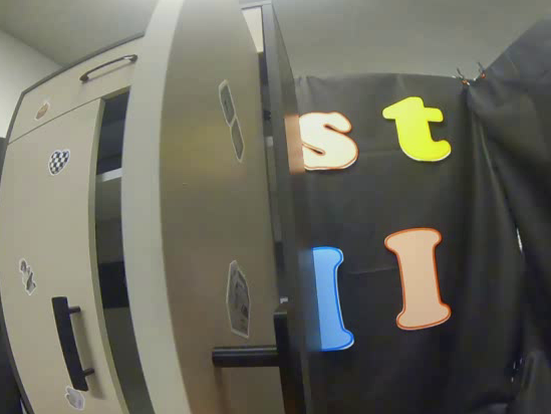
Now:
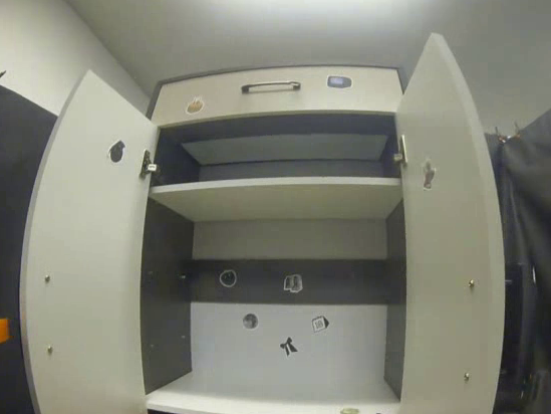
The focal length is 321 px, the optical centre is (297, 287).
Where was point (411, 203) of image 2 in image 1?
[263, 168]
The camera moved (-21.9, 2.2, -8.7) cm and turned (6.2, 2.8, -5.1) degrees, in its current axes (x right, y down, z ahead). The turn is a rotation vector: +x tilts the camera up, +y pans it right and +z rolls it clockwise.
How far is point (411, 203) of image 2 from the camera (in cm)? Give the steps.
Same point in image 1: (263, 168)
Lens distortion: too large to triangulate
Estimated depth ≈ 45.3 cm
